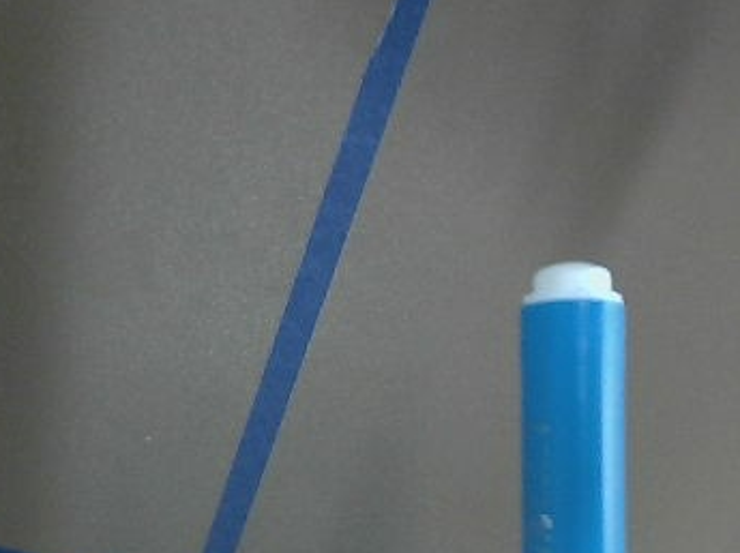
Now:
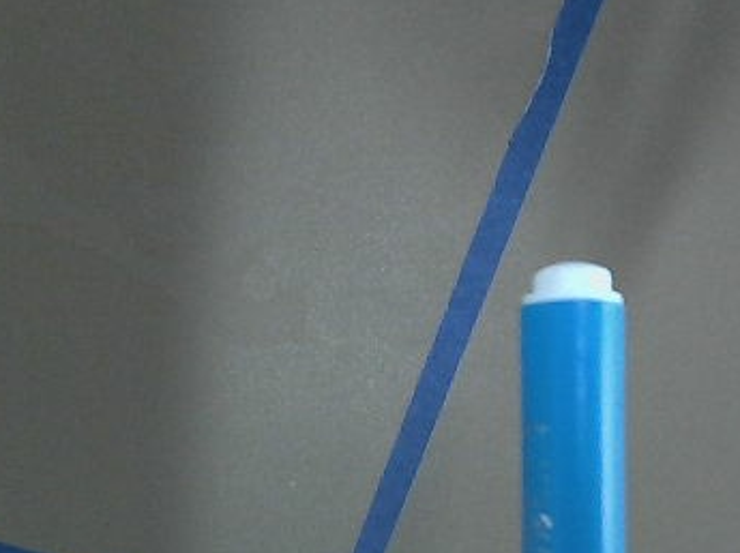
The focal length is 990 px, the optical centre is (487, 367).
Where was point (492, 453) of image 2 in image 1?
[358, 404]
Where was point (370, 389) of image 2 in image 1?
[226, 339]
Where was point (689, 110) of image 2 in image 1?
[551, 44]
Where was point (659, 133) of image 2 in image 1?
[520, 69]
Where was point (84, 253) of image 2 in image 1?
out of view
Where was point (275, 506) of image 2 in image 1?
[132, 463]
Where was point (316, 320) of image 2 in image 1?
[164, 267]
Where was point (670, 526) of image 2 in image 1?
hidden
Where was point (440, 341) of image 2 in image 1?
[299, 288]
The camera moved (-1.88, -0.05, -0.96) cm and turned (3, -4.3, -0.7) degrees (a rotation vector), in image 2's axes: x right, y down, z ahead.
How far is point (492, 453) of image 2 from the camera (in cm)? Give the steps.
In image 1: (358, 404)
Lens distortion: small
Without the rotation = (358, 404) rotated by (-3, 4.3, 0.7) degrees = (432, 455)
Parallax in x = 432 − 492 = -60 px
Pixels from centre = 432 − 487 = -55 px
Depth = (focal length × move right − pixels from centre × move ahead) ÷ parallax = (990 × (-1.88) − (-55) × (-0.96)) ÷ (-60) = (-1861.2 − 52.8) ÷ (-60) = -1914 ÷ (-60) = 31.9 cm
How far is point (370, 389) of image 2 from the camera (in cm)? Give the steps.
In image 1: (226, 339)
Lens distortion: small
Without the rotation = (226, 339) rotated by (-3, 4.3, 0.7) degrees = (304, 388)
Parallax in x = 304 − 370 = -66 px
Pixels from centre = 304 − 487 = -183 px
Depth = (focal length × move right − pixels from centre × move ahead) ÷ parallax = (990 × (-1.88) − (-183) × (-0.96)) ÷ (-66) = (-1861.2 − 175.68) ÷ (-66) = -2036.88 ÷ (-66) = 30.9 cm
